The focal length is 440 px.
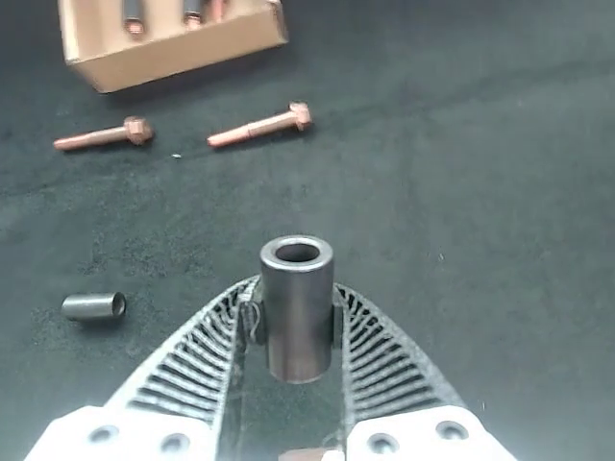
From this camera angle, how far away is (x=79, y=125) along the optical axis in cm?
36.0

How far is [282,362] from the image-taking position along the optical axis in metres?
0.12

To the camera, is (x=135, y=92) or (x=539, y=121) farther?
(x=135, y=92)

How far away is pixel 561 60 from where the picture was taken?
0.30 m

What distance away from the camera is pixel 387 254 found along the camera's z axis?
28.5 centimetres

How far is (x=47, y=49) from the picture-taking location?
15.33 inches

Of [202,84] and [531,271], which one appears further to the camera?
[202,84]

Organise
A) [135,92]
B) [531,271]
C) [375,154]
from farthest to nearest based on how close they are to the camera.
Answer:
[135,92]
[375,154]
[531,271]

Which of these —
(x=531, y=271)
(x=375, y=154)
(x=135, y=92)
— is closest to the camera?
(x=531, y=271)

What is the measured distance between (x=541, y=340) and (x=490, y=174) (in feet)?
0.35

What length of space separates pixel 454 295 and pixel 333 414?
0.337ft

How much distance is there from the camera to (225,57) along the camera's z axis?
0.34 m

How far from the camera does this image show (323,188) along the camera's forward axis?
30.6 centimetres

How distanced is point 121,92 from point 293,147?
158mm

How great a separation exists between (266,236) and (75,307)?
0.451ft

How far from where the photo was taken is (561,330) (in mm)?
256

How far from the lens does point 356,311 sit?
11.8 cm

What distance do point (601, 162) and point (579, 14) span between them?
0.12m

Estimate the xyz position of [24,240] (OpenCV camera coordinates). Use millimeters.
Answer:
(-214, 12, 335)

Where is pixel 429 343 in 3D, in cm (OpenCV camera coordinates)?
(7.6, 7.2, 26.5)

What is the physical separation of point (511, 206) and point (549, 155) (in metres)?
0.04

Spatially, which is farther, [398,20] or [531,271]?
[398,20]

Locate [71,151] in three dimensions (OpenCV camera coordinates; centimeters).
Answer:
(-18.7, -5.9, 35.3)
